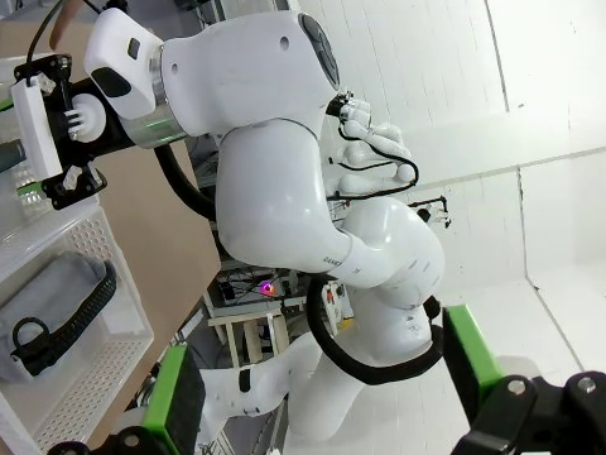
Please report the distance between the lens and the point at <539, 306>. Answer in a sentence.
Along the camera's viewing axis, the point at <539, 306> is 12.4 feet out.

Please report the distance between the lens and the point at <568, 76>. Answer in a sentence.
Along the camera's viewing axis, the point at <568, 76> is 11.6 feet out.

Please report the distance between the lens and the point at <421, 119>. Answer in a sentence.
Along the camera's viewing axis, the point at <421, 119> is 13.1 feet out.

Please report the distance between the lens and the point at <590, 295>. Answer in a sentence.
Along the camera's viewing axis, the point at <590, 295> is 11.8 feet out.

Please report the distance between the lens and the point at <89, 224>. Answer in a sentence.
Along the camera's viewing axis, the point at <89, 224> is 1.9 feet out.

Please report the distance between the lens and the point at <95, 302>. Answer in a sentence.
Along the camera's viewing axis, the point at <95, 302> is 1.6 feet out.

